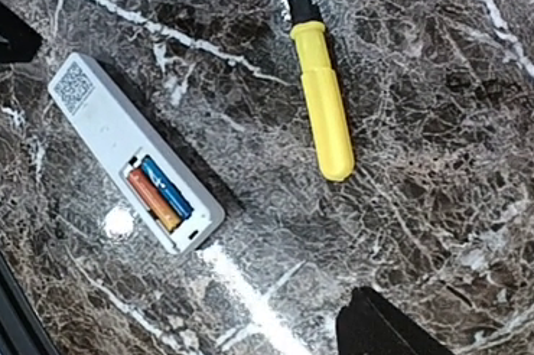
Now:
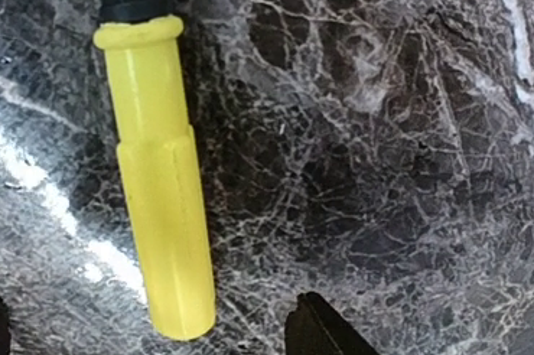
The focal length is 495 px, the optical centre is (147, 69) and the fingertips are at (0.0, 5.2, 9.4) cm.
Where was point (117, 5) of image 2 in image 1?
[296, 18]
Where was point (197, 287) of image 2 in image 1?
[340, 138]
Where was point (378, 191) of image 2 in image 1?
[430, 96]
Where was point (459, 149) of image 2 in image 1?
[470, 69]
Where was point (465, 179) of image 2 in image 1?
[479, 85]
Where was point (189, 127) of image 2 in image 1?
[332, 68]
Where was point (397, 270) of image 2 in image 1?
[454, 143]
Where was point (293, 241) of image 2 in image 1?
[391, 128]
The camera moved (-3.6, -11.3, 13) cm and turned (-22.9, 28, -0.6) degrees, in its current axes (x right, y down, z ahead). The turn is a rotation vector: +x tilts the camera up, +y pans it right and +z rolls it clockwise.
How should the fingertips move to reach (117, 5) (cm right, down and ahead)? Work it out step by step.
In image 1: (296, 18)
Lens distortion: small
Without the rotation = (296, 18) rotated by (22.9, -28, 0.6) degrees = (50, -202)
Disparity in y = -202 - 5 = -207 px
Pixels from centre = -202 - 69 = -271 px
Depth = (focal length * move down - pixels from centre * move ahead) / disparity = (495 * (-11.3) - (-271) * 13) / (-207) = (-5593.5 - (-3523)) / (-207) = -2070.5 / (-207) = 10.0 cm
Right of the camera = (x - centre x) * depth / focal length = (117 - 147) * 10.0 / 495 = -0.6 cm
Down from the camera = (y - centre y) * depth / focal length = (5 - 69) * 10.0 / 495 = -1.3 cm
From the fingertips = (right, down, depth) - fingertips = (-0.6, -1.3, 10.0) - (0.0, 5.2, 9.4) = (-0.6, -6.5, 0.6) cm
If I closed now, would that point be between the fingertips? no
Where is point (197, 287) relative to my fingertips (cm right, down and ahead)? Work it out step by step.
In image 1: (340, 138)
Lens distortion: large, but it has little effect on this depth
Without the rotation = (340, 138) rotated by (22.9, -28, 0.6) degrees = (88, -65)
Disparity in y = -65 - 287 = -352 px
Pixels from centre = -65 - 69 = -134 px
Depth = (focal length * move down - pixels from centre * move ahead) / disparity = (495 * (-11.3) - (-134) * 13) / (-352) = (-5593.5 - (-1742)) / (-352) = -3851.5 / (-352) = 10.9 cm
Right of the camera ≈ 1.2 cm
Down from the camera ≈ 5.2 cm
From the fingertips = (right, down, depth) - fingertips = (1.2, 5.2, 10.9) - (0.0, 5.2, 9.4) = (1.2, 0.0, 1.5) cm
If I closed now, would that point be between the fingertips? maybe
